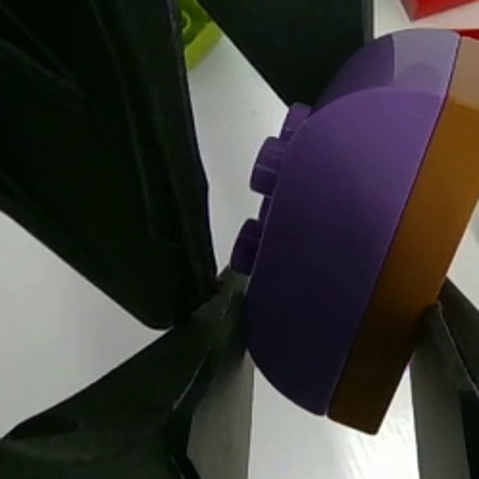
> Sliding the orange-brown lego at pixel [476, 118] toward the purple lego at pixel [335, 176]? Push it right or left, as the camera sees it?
left
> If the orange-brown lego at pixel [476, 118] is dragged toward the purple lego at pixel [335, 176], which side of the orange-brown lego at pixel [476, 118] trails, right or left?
right
